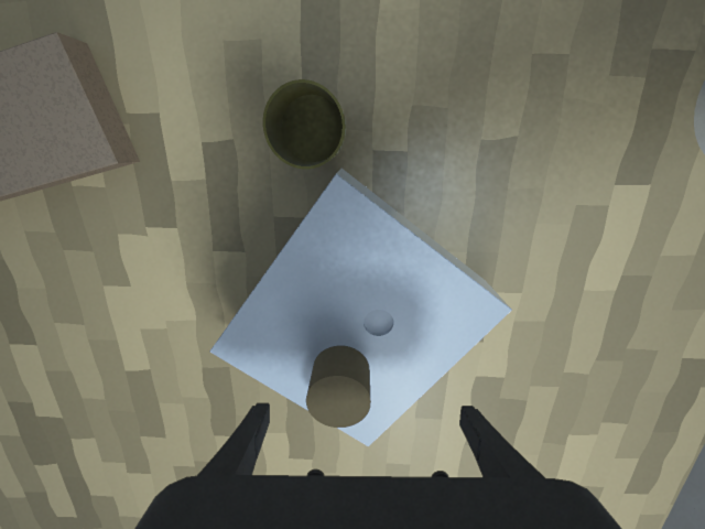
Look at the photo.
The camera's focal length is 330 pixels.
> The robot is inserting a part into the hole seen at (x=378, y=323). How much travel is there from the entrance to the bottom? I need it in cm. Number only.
0.3
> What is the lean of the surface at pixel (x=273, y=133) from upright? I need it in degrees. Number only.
2
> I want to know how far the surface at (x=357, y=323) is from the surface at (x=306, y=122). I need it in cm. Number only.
13.2
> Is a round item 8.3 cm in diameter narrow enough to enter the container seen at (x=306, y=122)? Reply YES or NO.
NO
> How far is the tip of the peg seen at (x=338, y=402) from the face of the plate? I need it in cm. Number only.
3.0
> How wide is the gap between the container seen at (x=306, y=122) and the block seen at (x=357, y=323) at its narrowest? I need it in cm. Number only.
0.8
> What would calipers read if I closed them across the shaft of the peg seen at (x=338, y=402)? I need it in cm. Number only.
3.9
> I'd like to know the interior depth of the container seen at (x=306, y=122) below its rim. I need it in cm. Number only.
3.3
